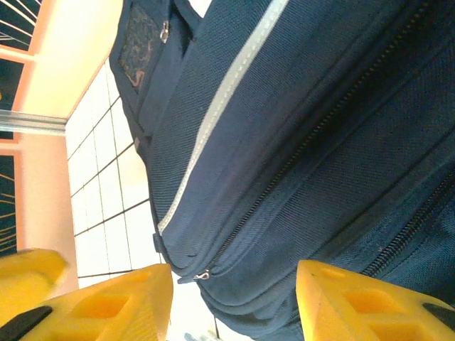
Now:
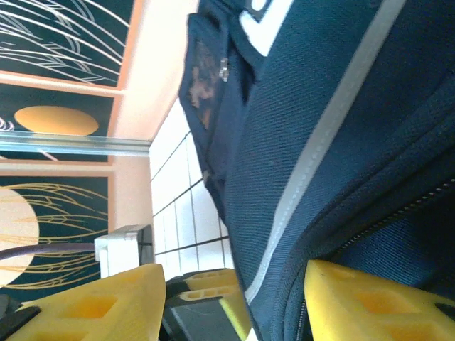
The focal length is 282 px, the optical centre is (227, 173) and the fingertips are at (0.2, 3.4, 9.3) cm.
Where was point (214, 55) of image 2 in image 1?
[153, 19]
